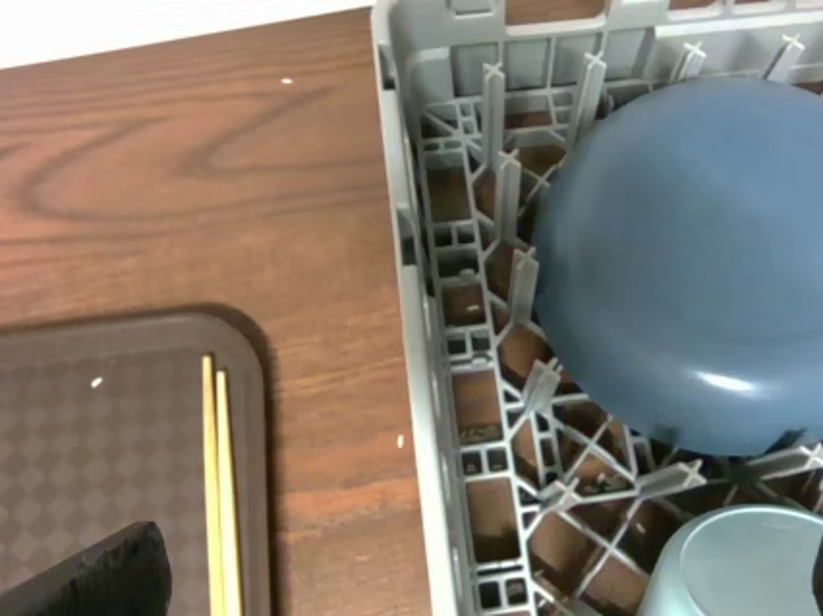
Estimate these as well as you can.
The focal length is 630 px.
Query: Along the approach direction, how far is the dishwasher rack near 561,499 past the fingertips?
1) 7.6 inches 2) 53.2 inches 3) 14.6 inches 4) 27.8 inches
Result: 1)
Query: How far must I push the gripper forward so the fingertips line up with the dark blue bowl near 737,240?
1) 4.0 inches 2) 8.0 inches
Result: 2)
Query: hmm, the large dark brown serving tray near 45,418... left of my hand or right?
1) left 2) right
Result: 1)
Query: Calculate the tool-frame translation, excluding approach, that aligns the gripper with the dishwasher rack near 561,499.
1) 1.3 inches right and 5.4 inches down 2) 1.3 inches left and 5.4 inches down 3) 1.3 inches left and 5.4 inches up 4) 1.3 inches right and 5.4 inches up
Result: 1)
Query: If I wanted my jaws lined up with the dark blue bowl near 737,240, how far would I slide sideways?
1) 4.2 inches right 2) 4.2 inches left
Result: 1)
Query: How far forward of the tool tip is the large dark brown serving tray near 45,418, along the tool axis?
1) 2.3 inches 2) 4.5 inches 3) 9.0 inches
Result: 3)
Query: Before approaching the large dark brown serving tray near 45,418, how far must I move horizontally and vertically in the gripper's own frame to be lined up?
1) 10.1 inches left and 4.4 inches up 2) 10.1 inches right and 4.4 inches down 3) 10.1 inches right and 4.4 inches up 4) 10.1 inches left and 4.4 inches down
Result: 4)
